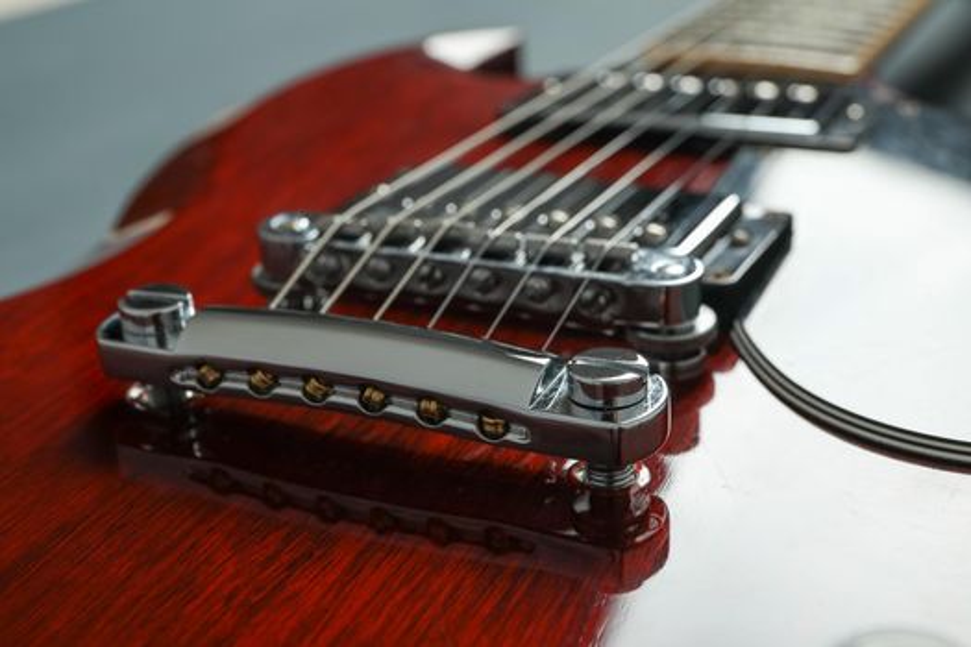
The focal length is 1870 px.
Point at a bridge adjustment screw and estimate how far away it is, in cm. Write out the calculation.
Pixel: (607, 378)
Opposite edges: (568, 379), (650, 376)
Size in pixels = sqrt((650 - 568)^2 + (379 - 376)^2) = 82 px
Physical size ≈ 1.3 cm
Depth = focal length * physical size / size in pixels = 1870 * 1.3 / 82 = 29.6 cm
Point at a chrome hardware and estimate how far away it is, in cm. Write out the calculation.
Pixel: (409, 381)
Opposite edges: (98, 337), (664, 415)
Size in pixels = sqrt((664 - 98)^2 + (415 - 337)^2) = 571 px
Physical size ≈ 9.7 cm
Depth = focal length * physical size / size in pixels = 1870 * 9.7 / 571 = 31.8 cm
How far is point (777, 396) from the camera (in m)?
0.341
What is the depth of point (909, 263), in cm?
38.2
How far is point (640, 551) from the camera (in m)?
0.301
